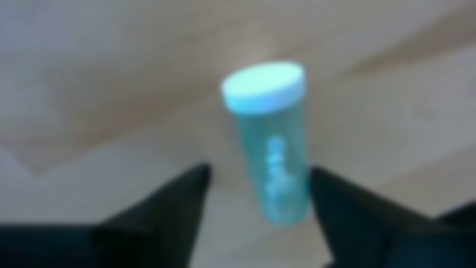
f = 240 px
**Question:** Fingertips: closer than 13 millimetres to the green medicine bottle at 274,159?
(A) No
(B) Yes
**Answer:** (A) No

